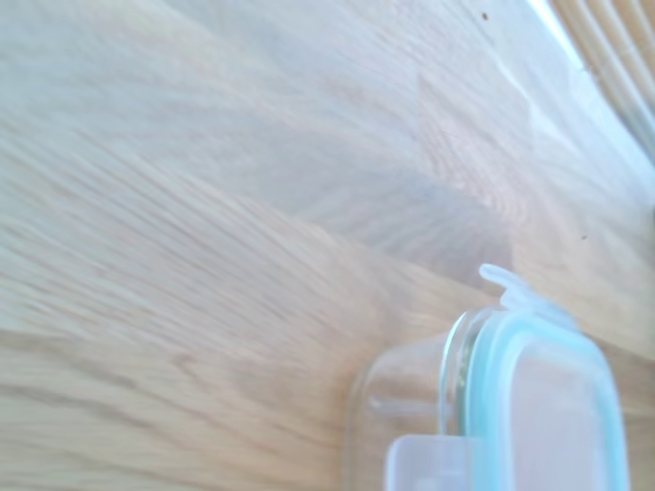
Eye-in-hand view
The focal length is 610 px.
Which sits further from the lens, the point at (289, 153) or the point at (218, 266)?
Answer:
the point at (289, 153)
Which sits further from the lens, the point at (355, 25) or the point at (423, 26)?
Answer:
the point at (423, 26)
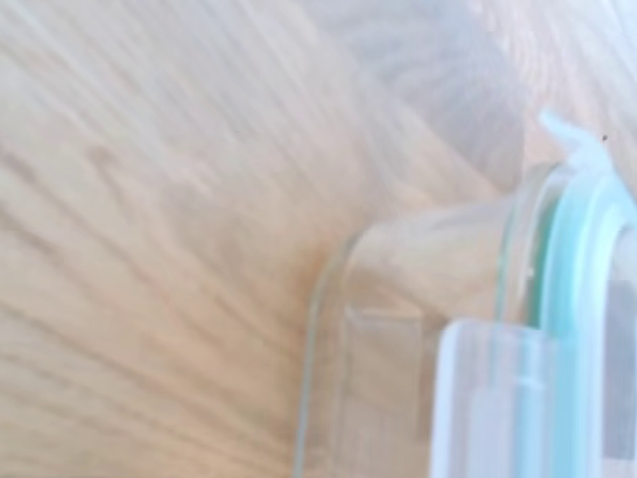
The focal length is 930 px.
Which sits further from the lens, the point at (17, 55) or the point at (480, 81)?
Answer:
the point at (480, 81)
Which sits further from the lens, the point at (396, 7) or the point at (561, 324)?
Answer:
the point at (396, 7)
